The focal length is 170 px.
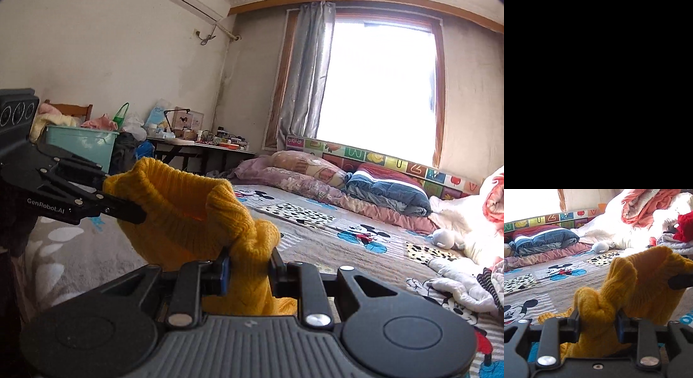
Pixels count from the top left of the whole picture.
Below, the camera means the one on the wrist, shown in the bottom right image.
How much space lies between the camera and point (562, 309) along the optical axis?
1.609 feet

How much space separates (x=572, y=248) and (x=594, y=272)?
27.85 inches

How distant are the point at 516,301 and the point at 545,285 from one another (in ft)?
0.573

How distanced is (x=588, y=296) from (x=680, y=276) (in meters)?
0.123

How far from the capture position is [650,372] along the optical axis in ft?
0.185

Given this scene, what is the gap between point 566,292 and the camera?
61.1 cm

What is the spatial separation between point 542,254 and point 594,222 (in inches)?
27.06

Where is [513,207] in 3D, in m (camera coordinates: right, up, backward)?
(-0.921, 0.801, -1.571)

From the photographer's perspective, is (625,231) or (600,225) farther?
(600,225)

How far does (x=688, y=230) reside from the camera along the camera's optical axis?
24.31 inches

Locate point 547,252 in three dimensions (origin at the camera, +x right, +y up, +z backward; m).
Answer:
(-0.416, 0.250, -1.363)

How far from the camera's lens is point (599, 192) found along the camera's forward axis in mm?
1974

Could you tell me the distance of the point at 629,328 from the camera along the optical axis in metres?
0.101

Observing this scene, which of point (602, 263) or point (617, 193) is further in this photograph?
point (617, 193)

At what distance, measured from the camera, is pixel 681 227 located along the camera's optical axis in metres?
0.628

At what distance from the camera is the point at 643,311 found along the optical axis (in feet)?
0.545

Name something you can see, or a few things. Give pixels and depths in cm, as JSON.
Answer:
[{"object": "yellow knit sweater", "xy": [644, 287], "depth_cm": 16.4}, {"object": "cartoon-mouse cover", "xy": [509, 305], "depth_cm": 55.7}, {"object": "orange quilt", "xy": [649, 194], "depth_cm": 103.6}]

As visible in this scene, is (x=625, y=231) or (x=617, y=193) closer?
(x=625, y=231)
